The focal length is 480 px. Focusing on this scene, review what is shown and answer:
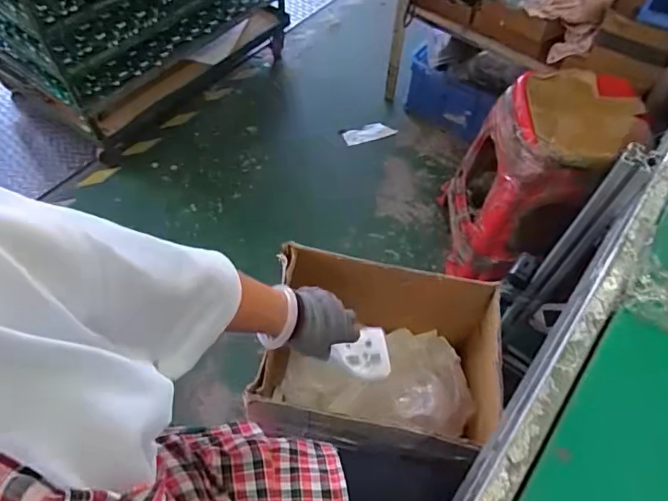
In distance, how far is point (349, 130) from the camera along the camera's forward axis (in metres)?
1.643

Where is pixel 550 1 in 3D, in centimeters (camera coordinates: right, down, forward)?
(56.0, -64.3, 123.9)

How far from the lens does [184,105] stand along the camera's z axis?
1.647 meters

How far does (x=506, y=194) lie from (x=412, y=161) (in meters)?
0.581

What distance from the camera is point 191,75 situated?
5.345ft

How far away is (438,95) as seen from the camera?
66.04 inches

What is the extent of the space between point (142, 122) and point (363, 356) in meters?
1.223

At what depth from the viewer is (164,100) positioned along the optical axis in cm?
160.0

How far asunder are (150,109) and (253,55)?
0.464 m

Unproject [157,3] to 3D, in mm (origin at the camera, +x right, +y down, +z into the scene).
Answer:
(-513, -717, 1394)

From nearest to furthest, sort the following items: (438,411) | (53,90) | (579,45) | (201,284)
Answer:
(201,284) < (438,411) < (579,45) < (53,90)

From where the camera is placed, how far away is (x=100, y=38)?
1.300 meters

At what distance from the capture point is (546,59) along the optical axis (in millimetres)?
1295

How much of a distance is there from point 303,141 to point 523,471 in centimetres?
136.0

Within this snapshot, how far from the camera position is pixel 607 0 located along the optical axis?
1.224 metres

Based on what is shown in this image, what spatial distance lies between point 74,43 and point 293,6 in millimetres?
1081

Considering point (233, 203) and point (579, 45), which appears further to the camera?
point (233, 203)

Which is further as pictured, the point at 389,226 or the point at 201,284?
the point at 389,226

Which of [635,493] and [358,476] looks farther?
[358,476]

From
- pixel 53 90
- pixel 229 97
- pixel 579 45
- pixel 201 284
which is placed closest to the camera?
pixel 201 284

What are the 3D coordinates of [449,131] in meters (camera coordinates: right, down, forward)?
(0.402, -0.414, 1.668)

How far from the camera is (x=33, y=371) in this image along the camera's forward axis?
0.658ft

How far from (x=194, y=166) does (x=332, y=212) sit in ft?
1.592
